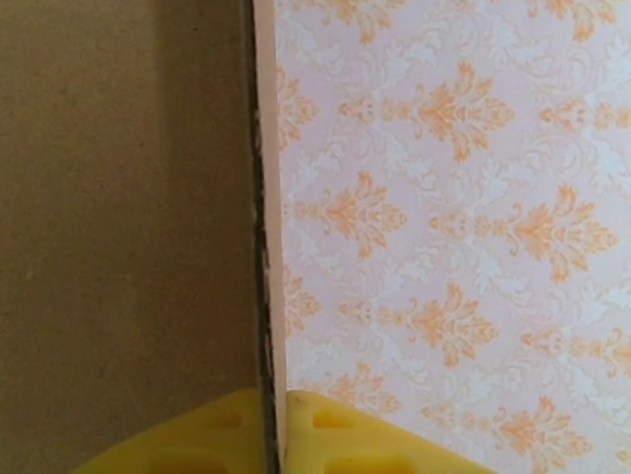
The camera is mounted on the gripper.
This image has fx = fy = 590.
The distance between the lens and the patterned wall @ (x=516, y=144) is 356 mm.
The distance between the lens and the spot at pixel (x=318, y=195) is 411 mm.
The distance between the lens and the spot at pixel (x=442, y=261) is 395 mm.
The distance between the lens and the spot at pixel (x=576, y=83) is 335 mm.
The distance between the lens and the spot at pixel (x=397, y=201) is 393 mm.
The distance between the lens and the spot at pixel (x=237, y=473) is 73 mm.
